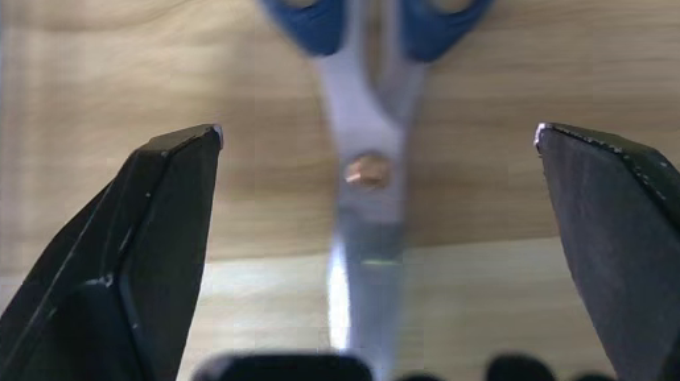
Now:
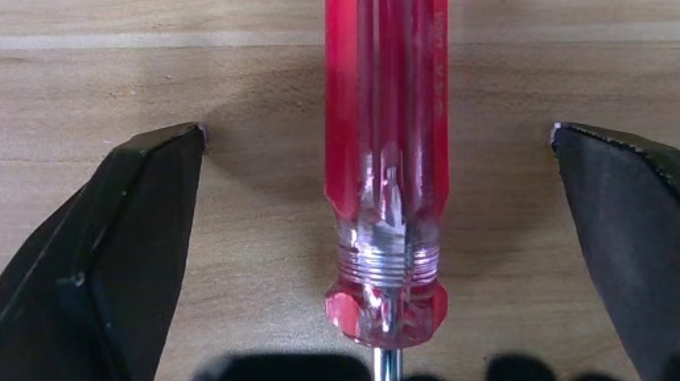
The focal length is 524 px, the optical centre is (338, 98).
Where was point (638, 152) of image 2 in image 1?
on the gripper
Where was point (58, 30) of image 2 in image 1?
out of view
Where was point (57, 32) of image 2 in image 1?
out of view
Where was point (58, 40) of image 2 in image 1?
out of view
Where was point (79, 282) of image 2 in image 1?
on the gripper
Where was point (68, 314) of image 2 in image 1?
on the gripper
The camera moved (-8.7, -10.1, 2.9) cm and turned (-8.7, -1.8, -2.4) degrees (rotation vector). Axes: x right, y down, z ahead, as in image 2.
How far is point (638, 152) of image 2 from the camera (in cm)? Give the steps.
Same point in image 1: it moves with the camera, so can't triangulate
Estimated depth ≈ 7.7 cm
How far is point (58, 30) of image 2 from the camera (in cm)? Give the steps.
Same point in image 1: out of view, so can't triangulate
Estimated depth ≈ 11.1 cm
